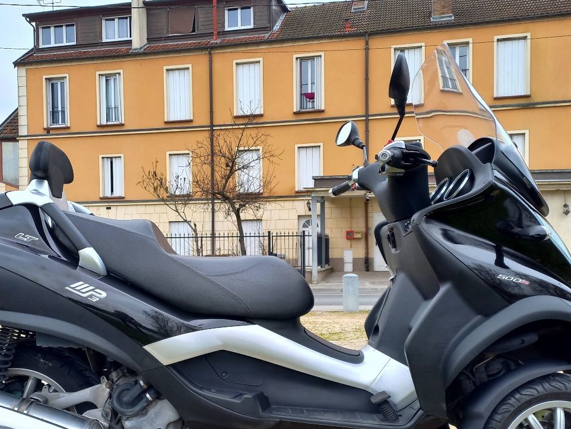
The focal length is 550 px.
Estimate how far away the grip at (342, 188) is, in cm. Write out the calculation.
Opposite edges: (329, 193), (353, 183)
Physical size: about 9.9 cm
Apparent size = sqrt((353 - 329)^2 + (193 - 183)^2) = 26 px
Depth = focal length * physical size / apparent size = 550 * 9.9 / 26 = 209.4 cm
